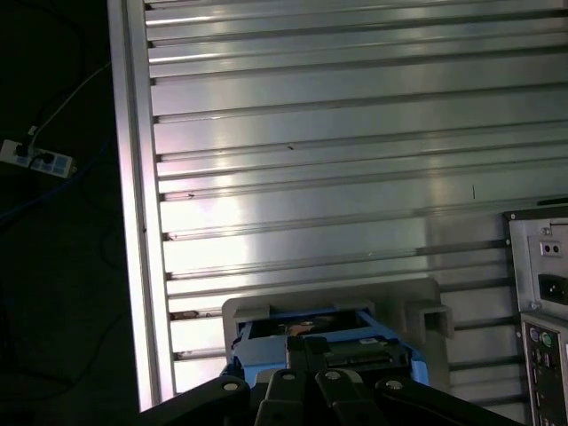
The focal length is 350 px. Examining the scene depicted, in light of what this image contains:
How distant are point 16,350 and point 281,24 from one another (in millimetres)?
1337

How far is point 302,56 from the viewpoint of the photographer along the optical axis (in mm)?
364

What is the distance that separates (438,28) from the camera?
0.367 meters

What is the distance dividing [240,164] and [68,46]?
47.85 inches

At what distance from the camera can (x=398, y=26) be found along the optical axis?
367 millimetres

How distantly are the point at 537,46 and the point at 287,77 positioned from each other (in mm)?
267

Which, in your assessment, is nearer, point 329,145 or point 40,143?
point 329,145

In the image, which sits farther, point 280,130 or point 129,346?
point 129,346

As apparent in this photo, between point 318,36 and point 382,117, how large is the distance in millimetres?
108

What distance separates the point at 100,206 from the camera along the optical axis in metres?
1.173

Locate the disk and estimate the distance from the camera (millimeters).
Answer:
(257,351), 219 millimeters

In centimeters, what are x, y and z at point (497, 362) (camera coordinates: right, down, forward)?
(22.0, 14.8, 35.6)

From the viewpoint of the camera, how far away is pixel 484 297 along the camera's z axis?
35.7cm

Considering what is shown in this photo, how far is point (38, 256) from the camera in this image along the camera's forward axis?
1.159 metres

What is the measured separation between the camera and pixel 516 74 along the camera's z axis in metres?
0.366

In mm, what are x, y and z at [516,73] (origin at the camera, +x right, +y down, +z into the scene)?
(247, -153, 366)

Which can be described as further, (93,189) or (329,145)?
(93,189)

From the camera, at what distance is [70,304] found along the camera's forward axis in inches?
45.60
